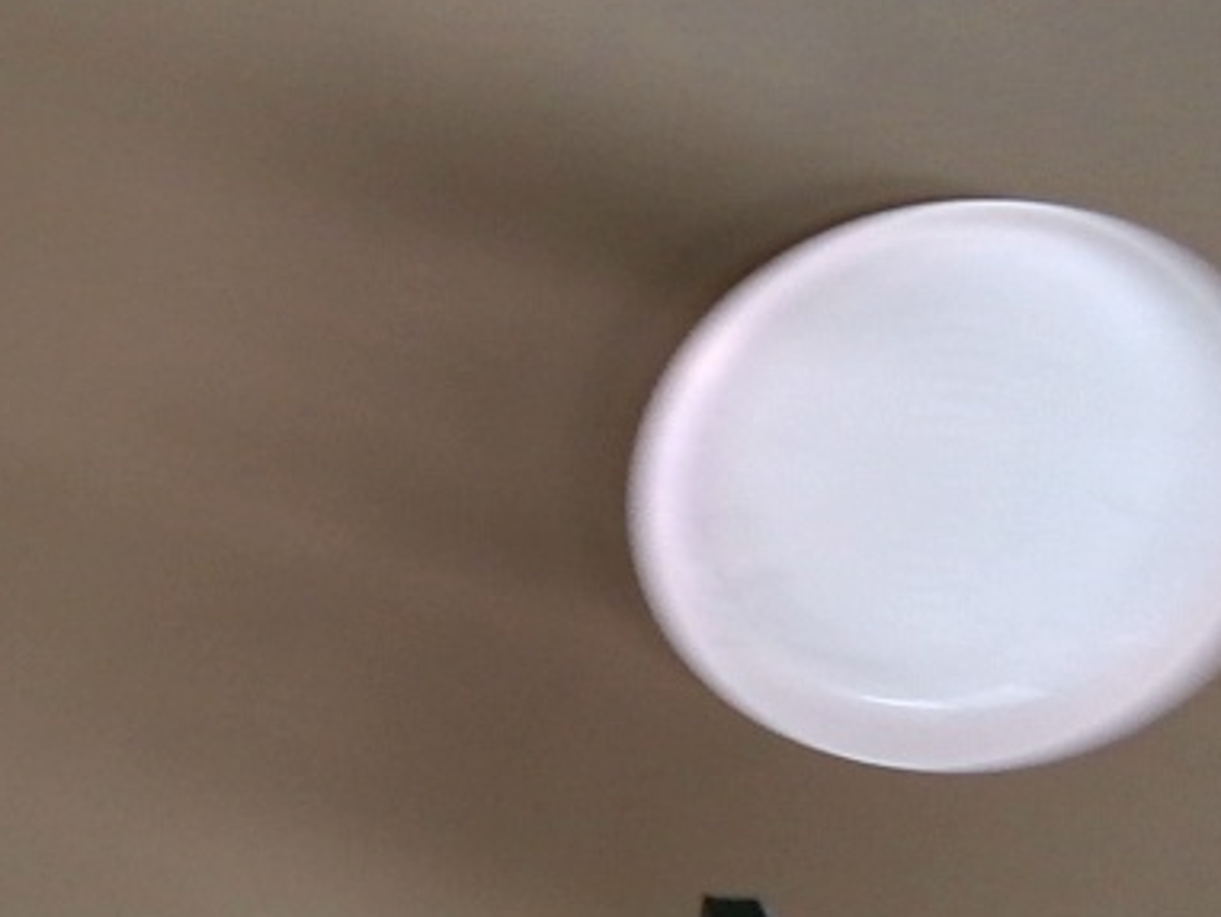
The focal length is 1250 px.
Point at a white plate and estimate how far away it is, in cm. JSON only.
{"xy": [972, 469], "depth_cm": 37.9}
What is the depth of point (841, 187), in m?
0.362
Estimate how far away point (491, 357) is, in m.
0.399
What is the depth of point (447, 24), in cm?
36.7
